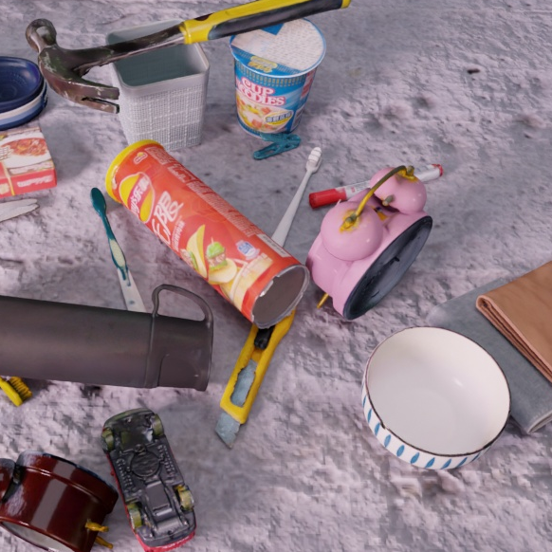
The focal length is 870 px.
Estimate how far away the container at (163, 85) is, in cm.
90.2
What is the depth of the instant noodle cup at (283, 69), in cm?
91.6
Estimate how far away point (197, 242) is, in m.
0.772
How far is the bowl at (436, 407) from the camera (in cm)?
71.3
